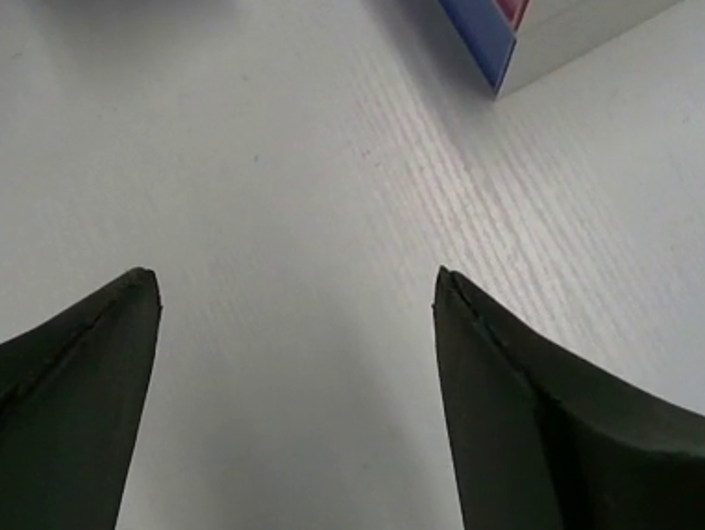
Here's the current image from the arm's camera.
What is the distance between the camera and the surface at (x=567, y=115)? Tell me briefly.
The surface at (x=567, y=115) sits about 333 mm away.
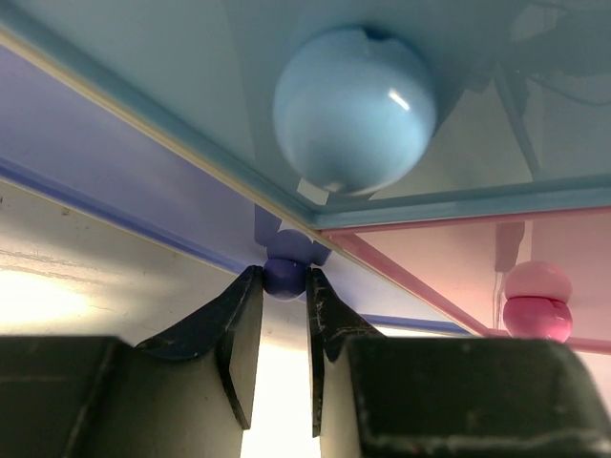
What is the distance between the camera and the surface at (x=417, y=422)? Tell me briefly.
The surface at (x=417, y=422) sits about 35 mm away.
